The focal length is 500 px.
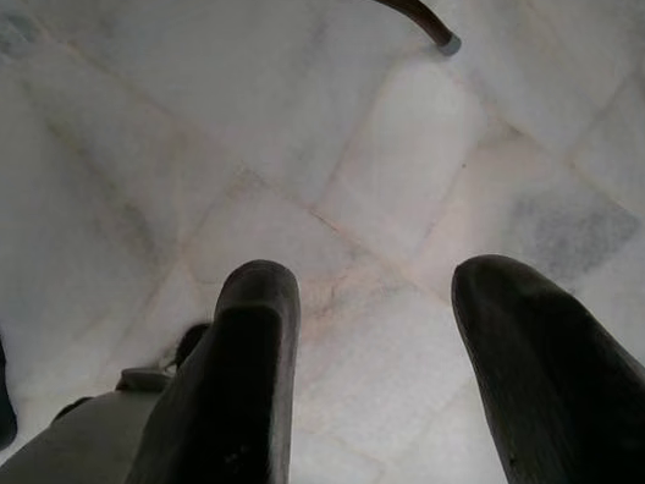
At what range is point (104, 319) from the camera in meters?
0.609

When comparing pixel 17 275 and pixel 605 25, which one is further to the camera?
pixel 605 25

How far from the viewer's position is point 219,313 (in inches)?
3.00

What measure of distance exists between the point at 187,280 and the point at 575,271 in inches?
20.54

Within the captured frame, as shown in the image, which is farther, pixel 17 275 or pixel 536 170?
pixel 536 170

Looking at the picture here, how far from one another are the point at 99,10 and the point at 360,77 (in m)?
0.342

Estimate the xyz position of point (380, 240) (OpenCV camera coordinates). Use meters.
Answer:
(0.076, -0.002, 0.652)

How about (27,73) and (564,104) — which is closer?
(27,73)

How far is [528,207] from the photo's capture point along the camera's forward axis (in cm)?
67.9

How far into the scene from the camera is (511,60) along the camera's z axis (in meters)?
0.677

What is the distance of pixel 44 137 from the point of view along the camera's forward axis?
1.987 feet

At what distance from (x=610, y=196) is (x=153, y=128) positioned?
618 mm

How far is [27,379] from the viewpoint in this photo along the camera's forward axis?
0.598 meters

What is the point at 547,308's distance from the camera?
2.97 inches

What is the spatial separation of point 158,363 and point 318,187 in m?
0.304

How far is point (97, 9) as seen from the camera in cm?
61.5

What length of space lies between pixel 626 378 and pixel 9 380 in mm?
700

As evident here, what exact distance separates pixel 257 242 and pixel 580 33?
1.714 ft

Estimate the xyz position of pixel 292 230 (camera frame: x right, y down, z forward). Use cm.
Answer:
(-3.9, -1.4, 63.9)

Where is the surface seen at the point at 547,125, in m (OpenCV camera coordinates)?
(0.305, -0.157, 0.683)

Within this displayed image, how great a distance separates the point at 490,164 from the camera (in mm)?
672
